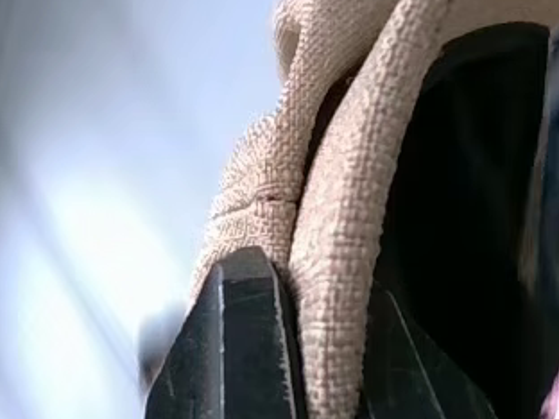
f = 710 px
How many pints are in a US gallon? Eight pints
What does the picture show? A close-up of tan, coarsely woven fabric by black gripper parts, with a dark area on the right and a blurry pale bluish surface on the left.
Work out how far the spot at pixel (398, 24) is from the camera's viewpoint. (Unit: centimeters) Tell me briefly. That's 8.1 centimetres.
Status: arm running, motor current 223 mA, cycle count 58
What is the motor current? The motor current is 223 mA.
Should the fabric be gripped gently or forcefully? Gently
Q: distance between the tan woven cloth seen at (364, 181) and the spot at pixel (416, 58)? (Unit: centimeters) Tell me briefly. Just about 1.5 centimetres.
